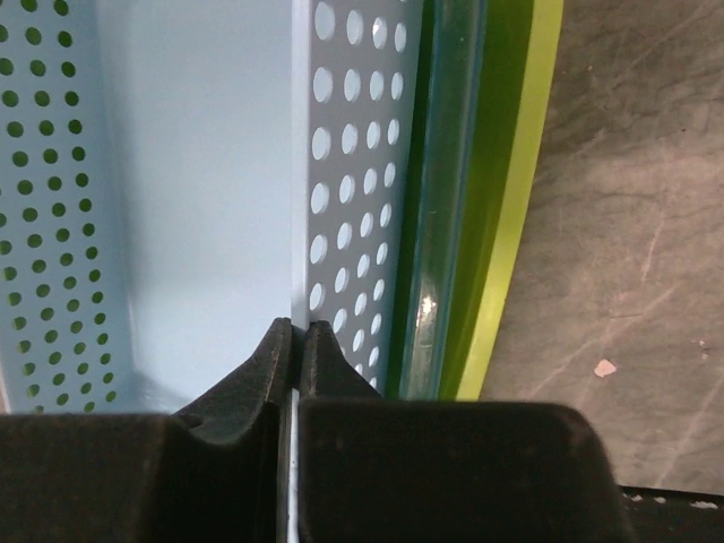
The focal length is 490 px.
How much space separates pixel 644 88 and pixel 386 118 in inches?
5.21

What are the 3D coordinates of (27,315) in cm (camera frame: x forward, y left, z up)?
(24.4, 17.6, -2.3)

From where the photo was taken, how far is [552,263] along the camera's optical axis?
25.7 centimetres

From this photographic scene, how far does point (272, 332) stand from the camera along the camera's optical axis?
0.420ft

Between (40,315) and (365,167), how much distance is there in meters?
0.21

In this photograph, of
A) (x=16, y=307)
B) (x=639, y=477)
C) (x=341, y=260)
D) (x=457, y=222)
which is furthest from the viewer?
(x=639, y=477)

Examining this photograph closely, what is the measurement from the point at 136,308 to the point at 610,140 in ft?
0.92

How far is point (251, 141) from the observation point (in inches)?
9.08

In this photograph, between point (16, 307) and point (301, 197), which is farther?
point (16, 307)

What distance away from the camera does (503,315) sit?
0.900 ft

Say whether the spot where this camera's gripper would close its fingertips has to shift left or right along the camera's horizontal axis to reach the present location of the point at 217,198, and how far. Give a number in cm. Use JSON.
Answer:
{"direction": "left", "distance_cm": 5.8}

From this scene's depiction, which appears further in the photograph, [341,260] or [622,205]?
[622,205]

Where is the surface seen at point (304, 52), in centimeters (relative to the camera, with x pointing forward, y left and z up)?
(11.6, 1.4, 5.2)

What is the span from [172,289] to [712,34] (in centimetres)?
28.6

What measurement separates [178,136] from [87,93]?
5.8 cm

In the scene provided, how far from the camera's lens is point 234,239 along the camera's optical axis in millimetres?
252

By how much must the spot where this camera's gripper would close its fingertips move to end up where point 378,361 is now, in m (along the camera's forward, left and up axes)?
(0.052, -0.024, -0.019)

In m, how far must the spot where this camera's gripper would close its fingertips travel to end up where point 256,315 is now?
0.12

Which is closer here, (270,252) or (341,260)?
(341,260)

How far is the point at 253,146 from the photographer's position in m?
0.23

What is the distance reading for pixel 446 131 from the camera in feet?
0.61

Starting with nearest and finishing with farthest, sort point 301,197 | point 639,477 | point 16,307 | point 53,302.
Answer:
point 301,197
point 16,307
point 53,302
point 639,477

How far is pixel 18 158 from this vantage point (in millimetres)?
227

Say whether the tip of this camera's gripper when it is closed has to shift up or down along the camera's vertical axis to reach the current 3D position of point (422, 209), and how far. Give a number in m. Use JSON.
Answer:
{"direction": "up", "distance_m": 0.042}

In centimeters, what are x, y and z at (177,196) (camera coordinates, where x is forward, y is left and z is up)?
(26.1, 10.1, 4.1)

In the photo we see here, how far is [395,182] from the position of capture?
181 millimetres

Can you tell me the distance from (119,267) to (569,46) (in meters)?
0.27
